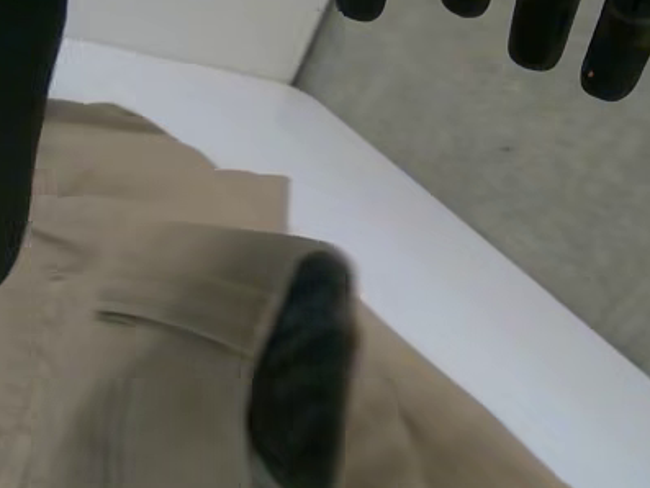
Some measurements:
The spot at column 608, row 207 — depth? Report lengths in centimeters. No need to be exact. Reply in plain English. The spot at column 608, row 207 has a depth from the camera of 67 centimeters.
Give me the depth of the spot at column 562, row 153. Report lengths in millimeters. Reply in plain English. Seen from the camera, the spot at column 562, row 153 lies at a depth of 700 millimeters.
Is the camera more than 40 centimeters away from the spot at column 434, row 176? yep
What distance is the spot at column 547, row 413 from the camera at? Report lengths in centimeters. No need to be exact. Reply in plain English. From the lens, the spot at column 547, row 413 is about 49 centimeters away.
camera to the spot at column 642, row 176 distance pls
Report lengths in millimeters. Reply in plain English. The spot at column 642, row 176 appears at a camera distance of 641 millimeters.
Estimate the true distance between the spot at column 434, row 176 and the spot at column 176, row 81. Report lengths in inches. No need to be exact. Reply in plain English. Taking depth into account, the spot at column 434, row 176 and the spot at column 176, row 81 are 13 inches apart.
